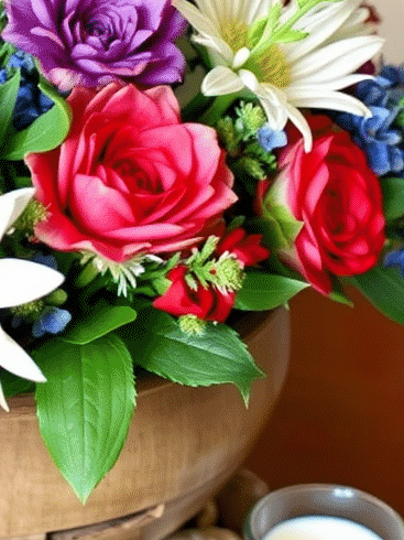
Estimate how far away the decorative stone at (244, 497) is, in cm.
100.7
